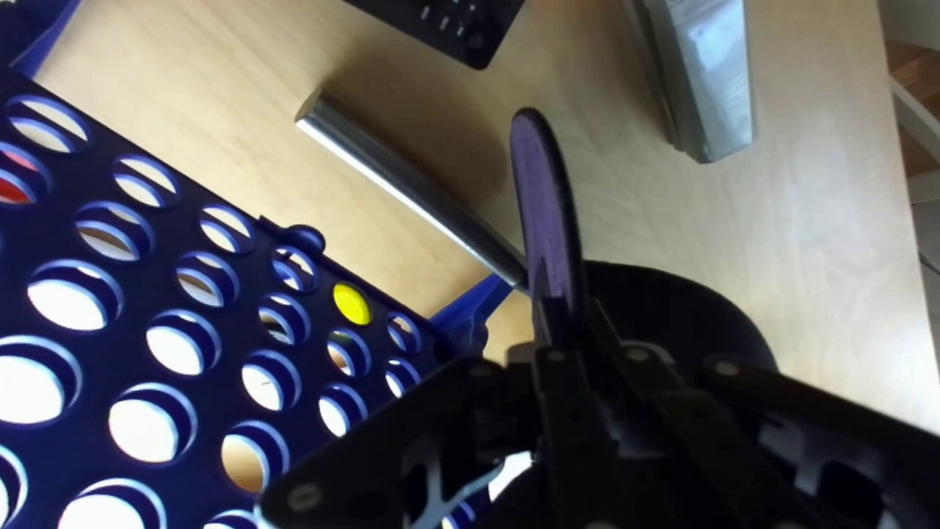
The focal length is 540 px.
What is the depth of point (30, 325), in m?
0.155
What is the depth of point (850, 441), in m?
0.098
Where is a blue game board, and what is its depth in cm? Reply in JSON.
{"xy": [183, 330], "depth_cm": 19.2}
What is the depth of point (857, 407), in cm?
10.7
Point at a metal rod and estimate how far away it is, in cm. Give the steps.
Position in the image: (412, 188)
Edges: (409, 207), (430, 179)
Size in the image = sqrt((430 - 409)^2 + (207 - 179)^2) = 35 px
True size ≈ 1.9 cm
Distance = focal length * true size / size in the image = 540 * 1.9 / 35 = 29.3 cm
